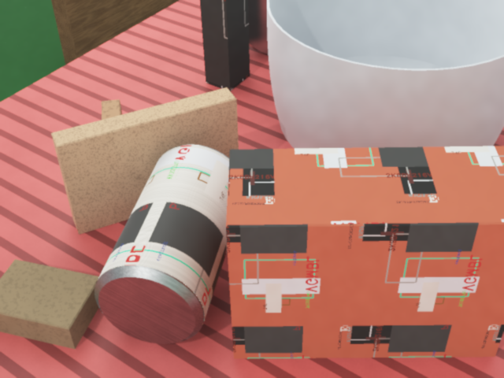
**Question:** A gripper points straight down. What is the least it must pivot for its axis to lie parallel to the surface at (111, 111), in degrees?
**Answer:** 90

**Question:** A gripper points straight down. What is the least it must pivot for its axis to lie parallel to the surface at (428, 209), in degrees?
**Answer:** 90

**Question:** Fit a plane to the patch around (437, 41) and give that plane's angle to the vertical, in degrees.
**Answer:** 8

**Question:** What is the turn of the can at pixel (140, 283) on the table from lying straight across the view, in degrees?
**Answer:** 78

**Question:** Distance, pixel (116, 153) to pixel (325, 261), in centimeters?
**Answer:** 18

